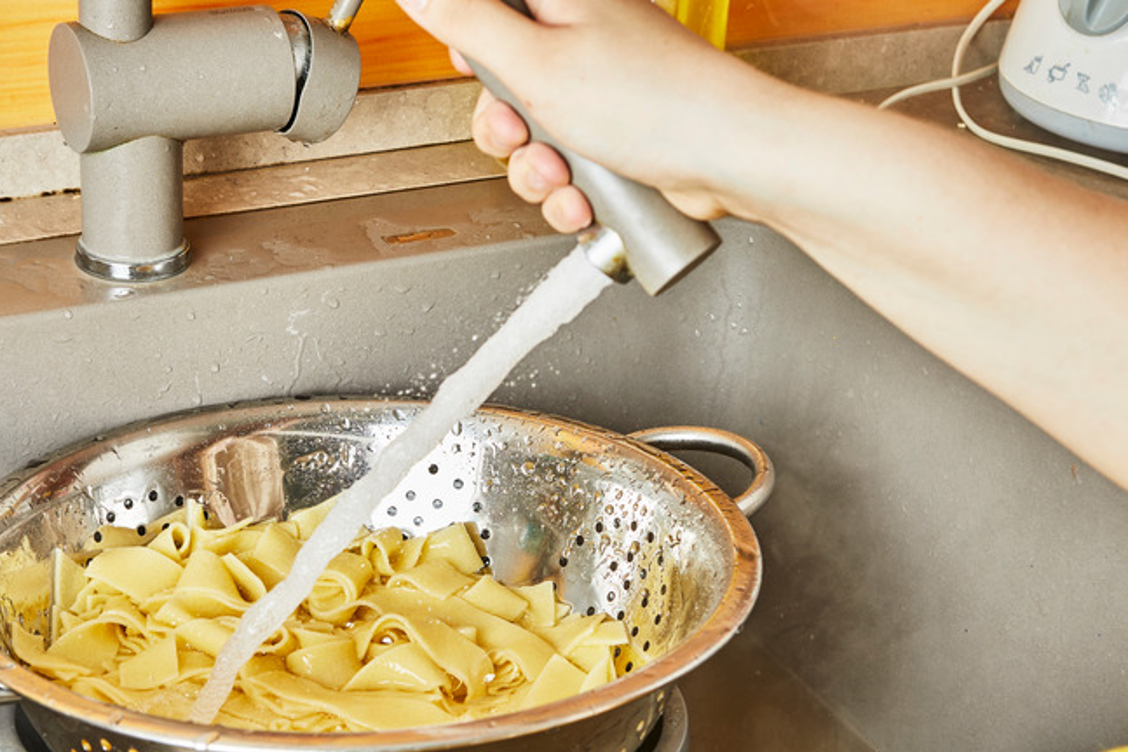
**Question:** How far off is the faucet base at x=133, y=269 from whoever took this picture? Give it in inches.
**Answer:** about 35 in

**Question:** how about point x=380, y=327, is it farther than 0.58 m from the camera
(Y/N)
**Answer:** Y

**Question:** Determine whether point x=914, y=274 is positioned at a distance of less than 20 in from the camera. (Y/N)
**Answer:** N

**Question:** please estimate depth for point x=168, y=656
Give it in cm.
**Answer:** about 82 cm

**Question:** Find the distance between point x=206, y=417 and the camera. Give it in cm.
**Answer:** about 90 cm

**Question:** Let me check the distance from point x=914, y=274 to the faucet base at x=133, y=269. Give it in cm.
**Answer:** about 33 cm

